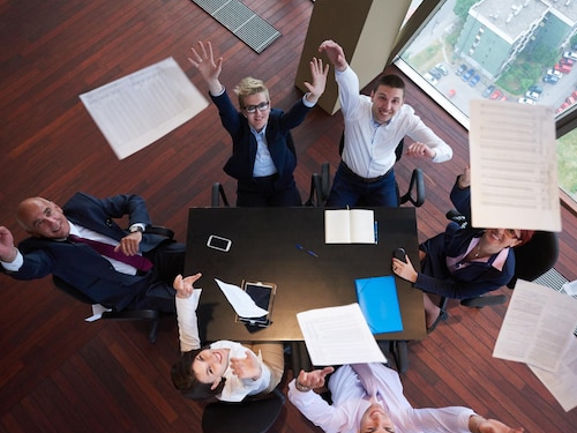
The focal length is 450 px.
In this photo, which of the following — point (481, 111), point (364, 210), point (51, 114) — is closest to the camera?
point (481, 111)

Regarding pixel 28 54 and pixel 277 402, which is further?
pixel 28 54

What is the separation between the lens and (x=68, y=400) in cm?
287

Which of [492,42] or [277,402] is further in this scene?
[492,42]

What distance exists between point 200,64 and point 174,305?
1.32 meters

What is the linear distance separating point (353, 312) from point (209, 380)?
2.33 feet

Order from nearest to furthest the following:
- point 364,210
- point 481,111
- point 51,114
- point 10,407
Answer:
point 481,111 < point 364,210 < point 10,407 < point 51,114

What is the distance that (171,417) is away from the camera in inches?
111

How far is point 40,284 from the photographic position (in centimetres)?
316

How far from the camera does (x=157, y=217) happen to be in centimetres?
336

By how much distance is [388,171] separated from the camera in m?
2.74

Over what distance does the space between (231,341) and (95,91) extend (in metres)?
1.43

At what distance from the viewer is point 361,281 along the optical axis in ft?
7.05

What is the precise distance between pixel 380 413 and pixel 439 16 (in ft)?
8.91

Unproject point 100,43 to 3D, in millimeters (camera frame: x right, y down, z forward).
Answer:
(-1618, -1497, 3944)

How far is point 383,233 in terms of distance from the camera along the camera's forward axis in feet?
7.45

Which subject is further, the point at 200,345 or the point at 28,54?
the point at 28,54

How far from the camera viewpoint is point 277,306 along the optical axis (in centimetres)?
212

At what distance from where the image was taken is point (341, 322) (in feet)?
6.76

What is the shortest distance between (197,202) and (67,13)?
2196mm

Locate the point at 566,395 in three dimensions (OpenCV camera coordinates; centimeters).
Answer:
(112, 72, 175)

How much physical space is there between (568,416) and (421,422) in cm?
143

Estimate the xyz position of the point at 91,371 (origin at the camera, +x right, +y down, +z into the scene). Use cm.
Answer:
(-127, 100, 293)
